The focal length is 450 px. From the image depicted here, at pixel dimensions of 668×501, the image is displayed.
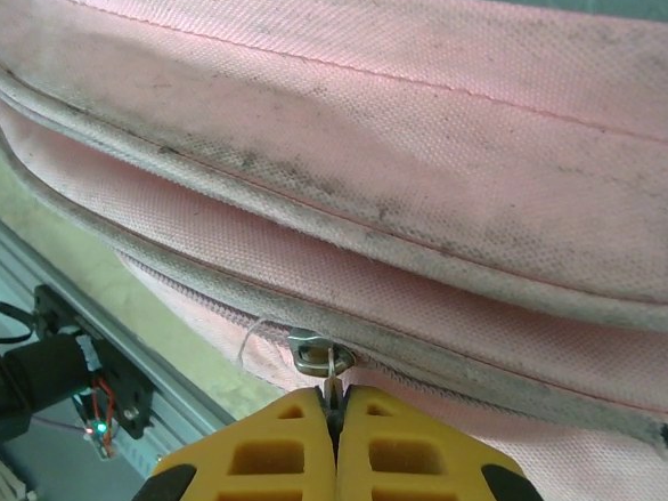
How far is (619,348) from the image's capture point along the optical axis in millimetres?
70

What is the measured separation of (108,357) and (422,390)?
0.420m

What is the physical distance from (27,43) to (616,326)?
15.7cm

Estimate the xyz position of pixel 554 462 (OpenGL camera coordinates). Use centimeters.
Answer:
(4.1, -3.9, -8.1)

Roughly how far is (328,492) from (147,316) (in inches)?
14.47

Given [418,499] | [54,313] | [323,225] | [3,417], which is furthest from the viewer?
[54,313]

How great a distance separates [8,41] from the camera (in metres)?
0.125

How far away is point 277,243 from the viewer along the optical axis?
0.289 feet

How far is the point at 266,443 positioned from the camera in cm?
7.2

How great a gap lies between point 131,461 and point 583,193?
20.53 inches

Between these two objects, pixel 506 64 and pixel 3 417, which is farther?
pixel 3 417

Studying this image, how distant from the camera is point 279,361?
102 mm

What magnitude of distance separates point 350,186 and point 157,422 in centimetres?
40.9

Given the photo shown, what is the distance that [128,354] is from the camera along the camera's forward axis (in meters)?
0.419

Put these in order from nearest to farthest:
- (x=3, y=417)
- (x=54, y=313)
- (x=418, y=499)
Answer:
1. (x=418, y=499)
2. (x=3, y=417)
3. (x=54, y=313)

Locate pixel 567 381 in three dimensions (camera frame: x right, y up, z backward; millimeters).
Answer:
(38, -21, -71)

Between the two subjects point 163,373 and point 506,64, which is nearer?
point 506,64

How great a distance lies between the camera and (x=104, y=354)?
430mm

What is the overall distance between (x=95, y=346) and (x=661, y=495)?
1.531ft

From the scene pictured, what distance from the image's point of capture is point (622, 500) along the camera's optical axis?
80 mm

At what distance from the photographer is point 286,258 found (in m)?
0.087

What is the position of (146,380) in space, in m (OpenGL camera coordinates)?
(-0.171, -0.119, -0.407)

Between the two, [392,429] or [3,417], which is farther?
[3,417]
